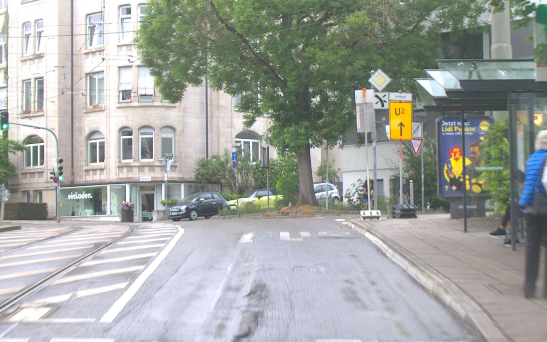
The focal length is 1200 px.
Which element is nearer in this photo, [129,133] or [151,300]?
[151,300]

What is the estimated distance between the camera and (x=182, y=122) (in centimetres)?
7223

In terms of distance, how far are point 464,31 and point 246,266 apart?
116ft

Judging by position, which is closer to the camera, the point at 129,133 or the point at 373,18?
the point at 373,18

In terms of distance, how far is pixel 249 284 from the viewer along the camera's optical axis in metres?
14.4

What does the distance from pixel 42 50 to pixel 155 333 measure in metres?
68.5

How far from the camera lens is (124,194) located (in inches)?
2837

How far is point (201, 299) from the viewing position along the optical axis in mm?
13114

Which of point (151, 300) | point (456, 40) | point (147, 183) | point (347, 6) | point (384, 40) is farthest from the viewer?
point (147, 183)

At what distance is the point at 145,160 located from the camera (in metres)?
71.7

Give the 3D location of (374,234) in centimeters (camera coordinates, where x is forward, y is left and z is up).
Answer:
(2307, -195, -121)

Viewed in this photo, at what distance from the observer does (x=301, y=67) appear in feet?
155

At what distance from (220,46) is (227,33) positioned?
0.80m

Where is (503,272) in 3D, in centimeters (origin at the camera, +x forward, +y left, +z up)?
(1446, -278, -122)

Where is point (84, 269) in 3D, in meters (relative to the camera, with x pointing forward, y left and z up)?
(16.56, 2.62, -1.35)

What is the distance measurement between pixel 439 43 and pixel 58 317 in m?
39.6

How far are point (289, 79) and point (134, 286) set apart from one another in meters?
36.0

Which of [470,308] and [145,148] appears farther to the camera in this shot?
[145,148]

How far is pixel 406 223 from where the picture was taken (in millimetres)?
24091

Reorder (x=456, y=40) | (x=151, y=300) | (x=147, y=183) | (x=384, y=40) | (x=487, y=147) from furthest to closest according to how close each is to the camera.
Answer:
(x=147, y=183) → (x=456, y=40) → (x=384, y=40) → (x=487, y=147) → (x=151, y=300)

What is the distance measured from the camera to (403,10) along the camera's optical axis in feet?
166

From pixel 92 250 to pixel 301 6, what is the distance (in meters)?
28.2

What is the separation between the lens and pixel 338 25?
1830 inches
